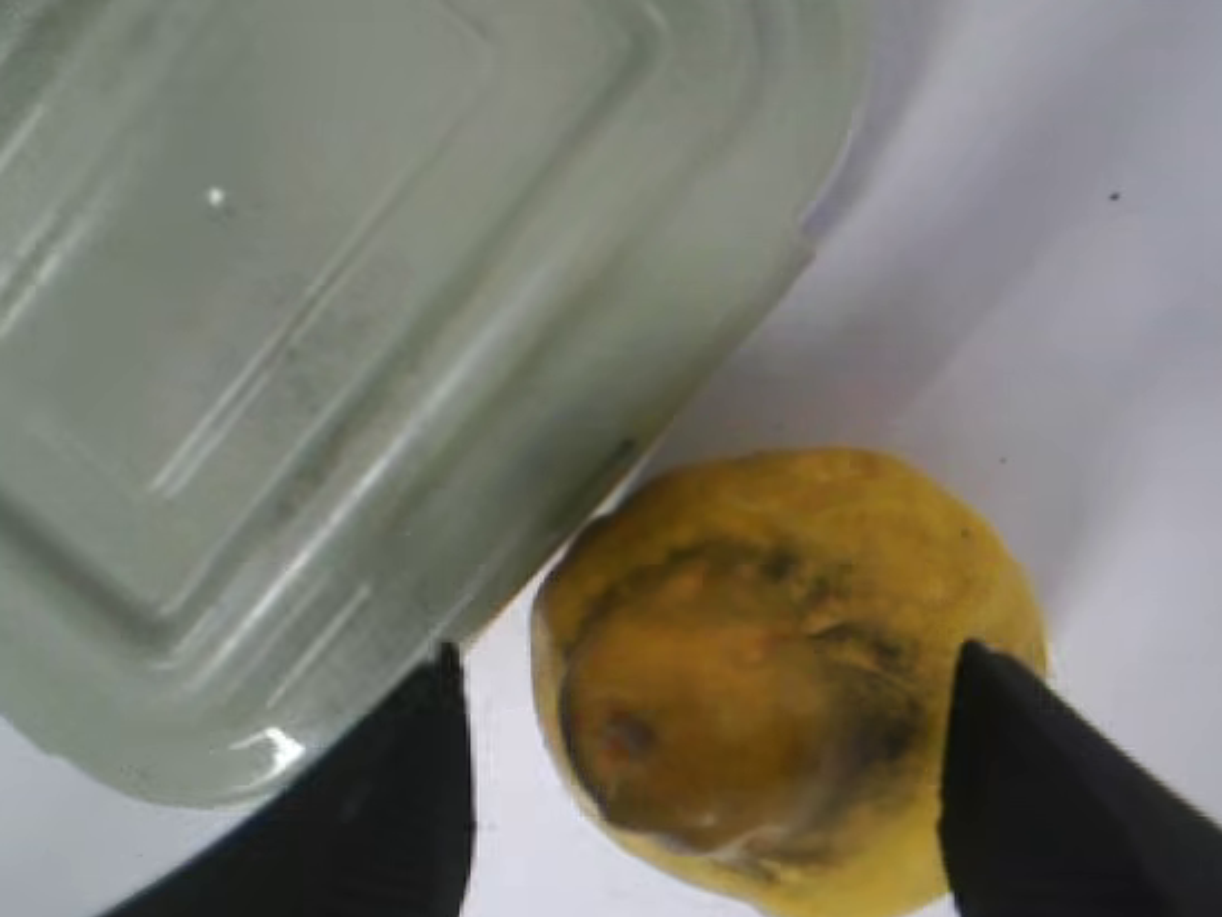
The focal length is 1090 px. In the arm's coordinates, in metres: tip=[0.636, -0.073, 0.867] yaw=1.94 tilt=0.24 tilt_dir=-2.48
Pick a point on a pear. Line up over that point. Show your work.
Pear: pixel (779, 690)
Going straight down, the gripper lands at: (708, 724)
Gap right in the image: about 0.008 m
Gap up in the image: about 0.003 m
Image right, in the arm's axes = (cos(yaw), sin(yaw)) = (cos(1.94), sin(1.94)) = (-0.361, 0.933)
Image up, in the arm's axes = (-sin(yaw), cos(yaw)) = (-0.933, -0.361)
Move = gap right * image right + gap up * image up = 0.008 * (-0.361, 0.933) + 0.003 * (-0.933, -0.361) = (-0.006, 0.006) m
New position = tip + move = (0.636, -0.073) + (-0.006, 0.006) = (0.630, -0.067) m
Length of the move = sqrt((-0.006)^2 + 0.006^2) = 0.008 m
Lined up already (within 0.02 m)? 0.008 < 0.02, so yes
